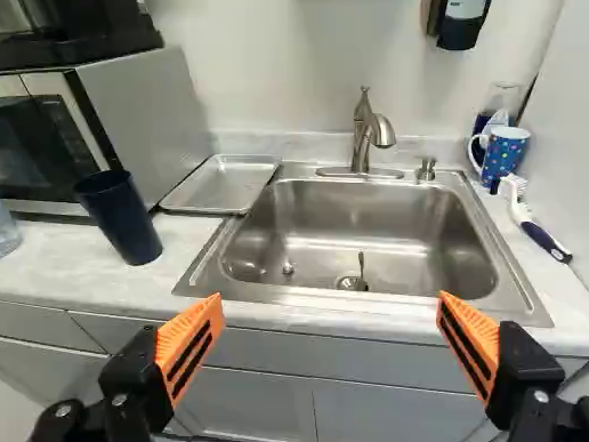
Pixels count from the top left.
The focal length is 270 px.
Measure longest side of the cup near 107,194.
1: 284 mm
2: 169 mm
Answer: 2
